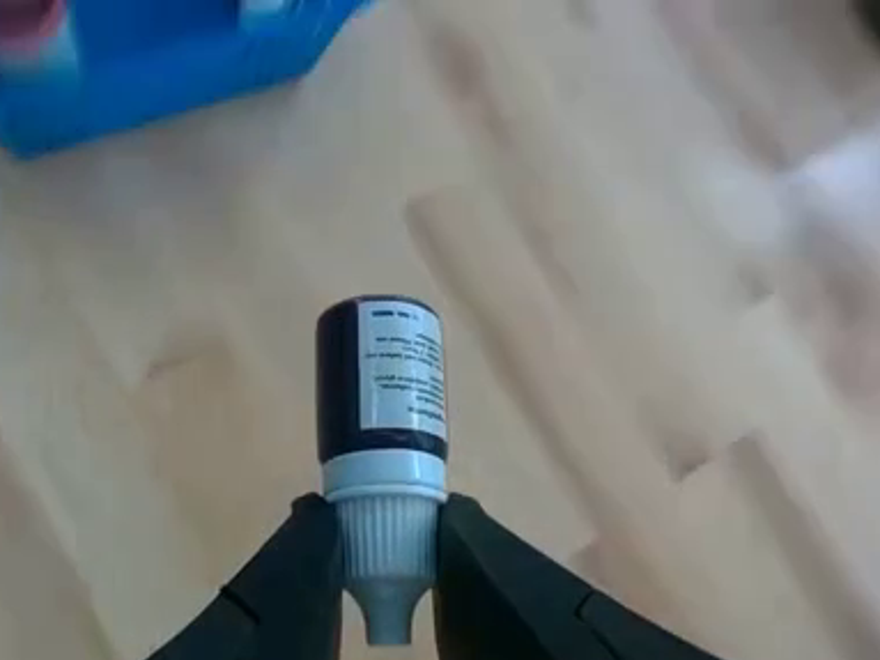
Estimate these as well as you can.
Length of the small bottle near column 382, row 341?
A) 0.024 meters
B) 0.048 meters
B
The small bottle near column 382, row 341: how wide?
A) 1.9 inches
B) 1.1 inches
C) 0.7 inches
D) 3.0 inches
C
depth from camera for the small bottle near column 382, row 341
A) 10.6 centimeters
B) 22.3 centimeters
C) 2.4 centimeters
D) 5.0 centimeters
A
